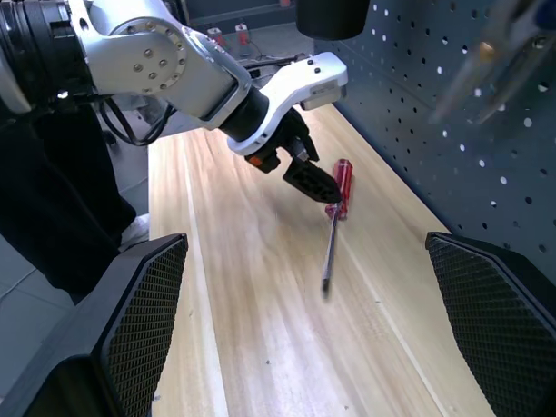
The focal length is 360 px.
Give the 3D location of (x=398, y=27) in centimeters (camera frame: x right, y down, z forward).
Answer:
(11.3, -17.1, 33.8)

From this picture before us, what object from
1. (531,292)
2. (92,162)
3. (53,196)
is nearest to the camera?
(531,292)

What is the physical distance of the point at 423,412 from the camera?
23.6cm

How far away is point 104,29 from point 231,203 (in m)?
0.229

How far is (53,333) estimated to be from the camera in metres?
0.060

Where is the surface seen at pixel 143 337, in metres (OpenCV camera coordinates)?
(-0.027, 0.026, 0.071)

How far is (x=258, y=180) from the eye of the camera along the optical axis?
43.9 cm

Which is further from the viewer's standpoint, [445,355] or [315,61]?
[315,61]

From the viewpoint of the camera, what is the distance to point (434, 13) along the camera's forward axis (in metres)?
0.286

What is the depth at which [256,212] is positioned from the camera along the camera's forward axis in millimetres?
396

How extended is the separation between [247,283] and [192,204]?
13.9 cm

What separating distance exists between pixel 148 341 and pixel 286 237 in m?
0.292

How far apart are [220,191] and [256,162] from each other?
122 millimetres

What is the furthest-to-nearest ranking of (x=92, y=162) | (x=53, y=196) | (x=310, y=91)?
(x=92, y=162)
(x=53, y=196)
(x=310, y=91)

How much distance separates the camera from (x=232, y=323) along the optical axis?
300mm

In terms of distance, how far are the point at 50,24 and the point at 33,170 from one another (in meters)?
0.615

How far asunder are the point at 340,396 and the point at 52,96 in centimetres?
27.9

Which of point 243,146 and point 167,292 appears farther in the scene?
point 243,146

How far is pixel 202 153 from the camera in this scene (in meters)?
0.500

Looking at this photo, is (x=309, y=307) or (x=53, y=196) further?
(x=53, y=196)

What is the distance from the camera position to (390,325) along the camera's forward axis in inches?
11.10

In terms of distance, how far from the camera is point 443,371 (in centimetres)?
25.3

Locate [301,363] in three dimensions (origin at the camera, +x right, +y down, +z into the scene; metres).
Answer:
(0.017, 0.117, 0.268)
